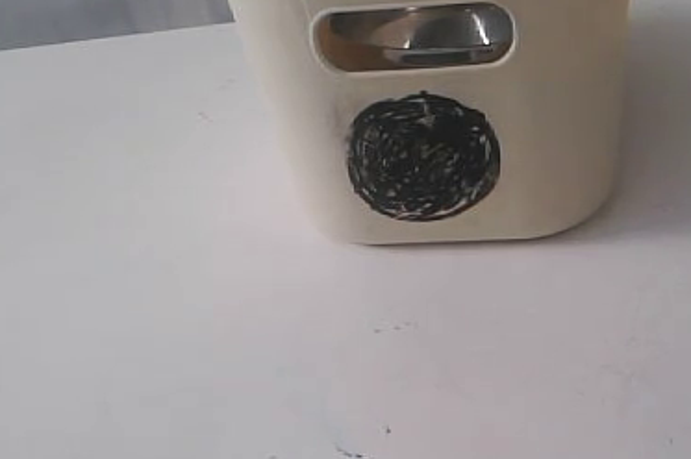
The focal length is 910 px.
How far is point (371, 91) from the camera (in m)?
0.371
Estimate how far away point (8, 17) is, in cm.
75.5
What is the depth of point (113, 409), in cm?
36.7
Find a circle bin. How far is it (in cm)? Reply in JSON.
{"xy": [569, 104], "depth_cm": 37.7}
